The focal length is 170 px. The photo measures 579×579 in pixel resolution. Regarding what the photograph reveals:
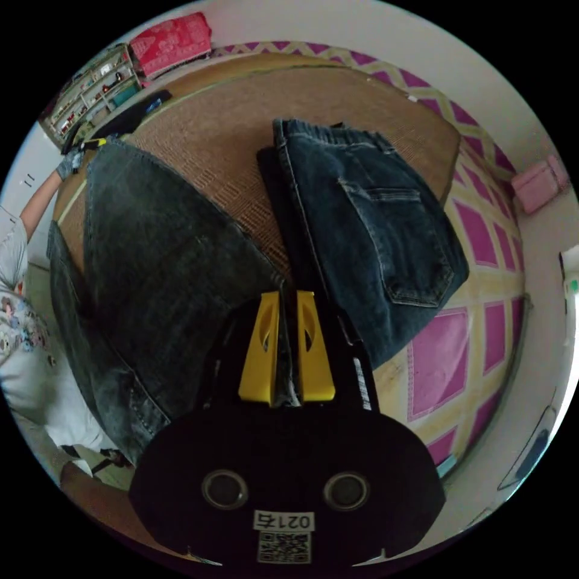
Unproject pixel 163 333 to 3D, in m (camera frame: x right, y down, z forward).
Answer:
(-0.213, 0.065, 0.235)

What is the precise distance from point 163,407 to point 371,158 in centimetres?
60.3

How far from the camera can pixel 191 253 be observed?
25.5cm

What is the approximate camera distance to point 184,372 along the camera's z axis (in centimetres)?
22.8

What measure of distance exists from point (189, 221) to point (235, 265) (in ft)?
0.453

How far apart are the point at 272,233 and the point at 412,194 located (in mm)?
284

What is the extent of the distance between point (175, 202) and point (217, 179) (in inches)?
3.92

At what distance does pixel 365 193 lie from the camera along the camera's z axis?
23.9 centimetres

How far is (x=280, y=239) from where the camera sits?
11.01 inches

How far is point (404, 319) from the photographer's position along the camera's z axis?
0.212 meters

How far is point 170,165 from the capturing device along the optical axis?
297 mm

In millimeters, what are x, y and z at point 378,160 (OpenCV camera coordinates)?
(173, -265, 250)

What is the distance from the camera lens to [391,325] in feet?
0.685

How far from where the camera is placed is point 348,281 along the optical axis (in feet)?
0.685

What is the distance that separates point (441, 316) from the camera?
0.954 ft

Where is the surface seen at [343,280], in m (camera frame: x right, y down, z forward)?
(0.066, -0.018, 0.209)

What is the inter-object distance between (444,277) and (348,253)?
200 millimetres

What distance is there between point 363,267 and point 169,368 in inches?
13.27
